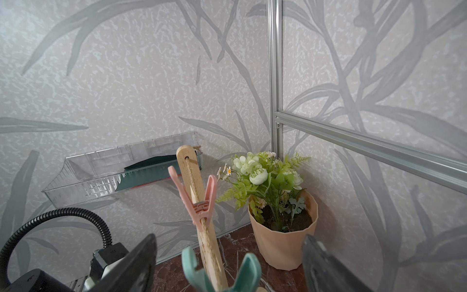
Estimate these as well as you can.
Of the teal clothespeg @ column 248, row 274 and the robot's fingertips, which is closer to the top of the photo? The robot's fingertips
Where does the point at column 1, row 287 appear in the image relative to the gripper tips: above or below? Below
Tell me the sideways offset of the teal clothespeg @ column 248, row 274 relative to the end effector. Right 1.2 cm
